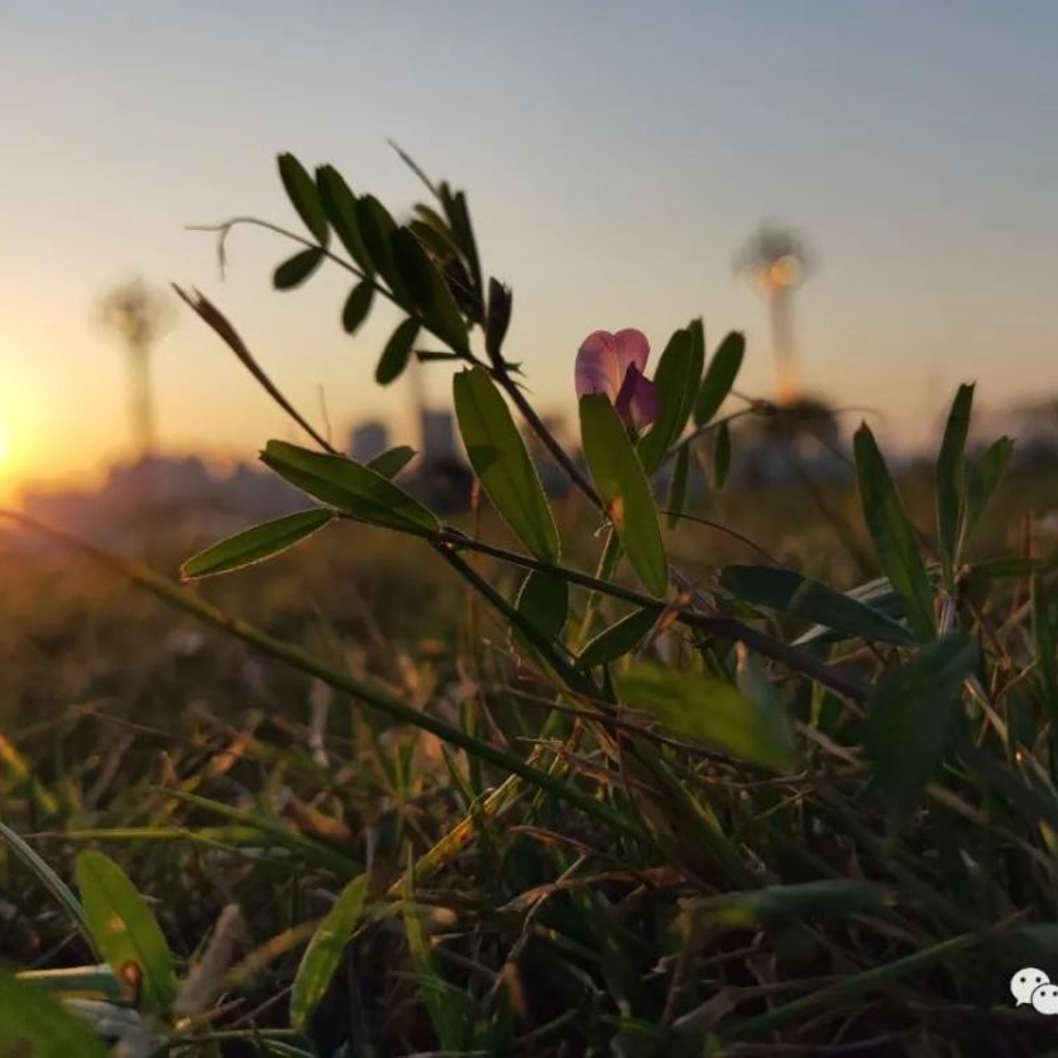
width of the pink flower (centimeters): 1.3
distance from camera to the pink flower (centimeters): 32.0
